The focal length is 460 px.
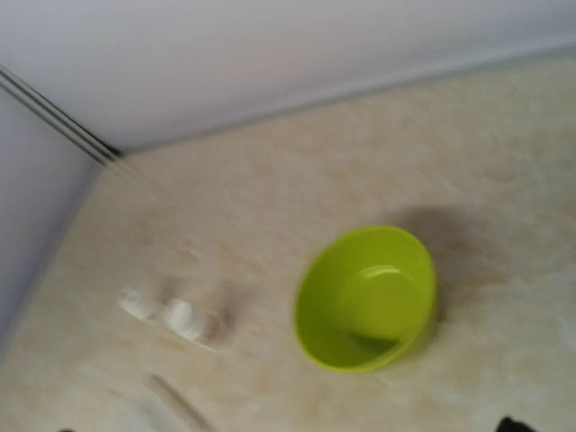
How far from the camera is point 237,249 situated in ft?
1.696

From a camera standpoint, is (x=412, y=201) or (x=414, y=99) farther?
(x=414, y=99)

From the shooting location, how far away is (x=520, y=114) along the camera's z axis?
378 mm

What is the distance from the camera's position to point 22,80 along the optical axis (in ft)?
2.731

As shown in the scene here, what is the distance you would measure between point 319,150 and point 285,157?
0.053m

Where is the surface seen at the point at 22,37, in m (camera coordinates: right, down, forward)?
(-0.451, -0.308, 0.697)

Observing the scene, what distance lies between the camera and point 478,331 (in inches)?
11.89

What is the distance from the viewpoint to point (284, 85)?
0.610 m

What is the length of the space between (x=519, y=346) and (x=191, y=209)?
1.514ft

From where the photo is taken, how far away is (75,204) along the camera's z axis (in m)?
0.948

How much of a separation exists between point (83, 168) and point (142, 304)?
0.586 metres

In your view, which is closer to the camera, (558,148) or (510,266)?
(510,266)

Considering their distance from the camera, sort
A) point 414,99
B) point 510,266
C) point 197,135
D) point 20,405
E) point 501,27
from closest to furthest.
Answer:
point 510,266 < point 501,27 < point 414,99 < point 20,405 < point 197,135

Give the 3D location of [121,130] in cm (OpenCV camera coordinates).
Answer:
(-32.3, -17.1, 88.1)

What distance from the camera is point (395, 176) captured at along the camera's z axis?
43.1 cm

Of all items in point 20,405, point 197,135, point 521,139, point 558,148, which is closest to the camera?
point 558,148

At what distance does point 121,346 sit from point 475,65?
1.746 ft

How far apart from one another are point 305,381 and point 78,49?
0.622 m

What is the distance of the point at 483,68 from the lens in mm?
444

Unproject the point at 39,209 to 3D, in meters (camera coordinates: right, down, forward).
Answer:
(-0.509, -0.015, 0.889)

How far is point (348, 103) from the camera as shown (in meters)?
0.541

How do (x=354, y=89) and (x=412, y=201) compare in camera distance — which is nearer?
(x=412, y=201)

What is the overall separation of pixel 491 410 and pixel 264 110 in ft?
1.687
